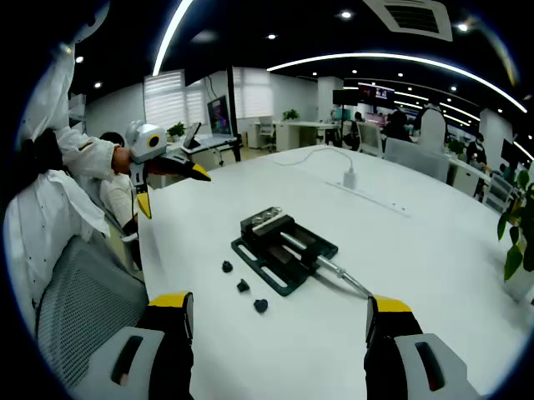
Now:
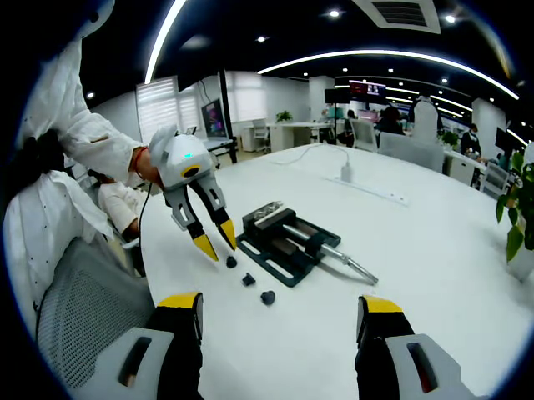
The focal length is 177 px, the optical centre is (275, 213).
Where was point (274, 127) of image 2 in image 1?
[280, 125]
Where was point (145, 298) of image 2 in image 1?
[142, 297]
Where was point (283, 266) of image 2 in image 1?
[278, 274]
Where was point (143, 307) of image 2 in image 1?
[140, 305]
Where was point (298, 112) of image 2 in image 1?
[305, 111]
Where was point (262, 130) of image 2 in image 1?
[268, 127]
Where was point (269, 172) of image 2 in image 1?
[272, 173]
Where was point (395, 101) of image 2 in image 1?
[403, 105]
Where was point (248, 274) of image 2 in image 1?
[242, 280]
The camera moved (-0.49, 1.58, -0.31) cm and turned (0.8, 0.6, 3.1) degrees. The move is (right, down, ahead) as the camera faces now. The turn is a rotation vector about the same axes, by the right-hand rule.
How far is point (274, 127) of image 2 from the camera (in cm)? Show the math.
Same point in image 1: (280, 125)
Lens distortion: too large to triangulate
Depth by eye ≈ 382.5 cm
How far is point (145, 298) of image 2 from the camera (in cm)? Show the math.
Same point in image 1: (142, 297)
Lens distortion: too large to triangulate
Depth by eye ≈ 21.2 cm
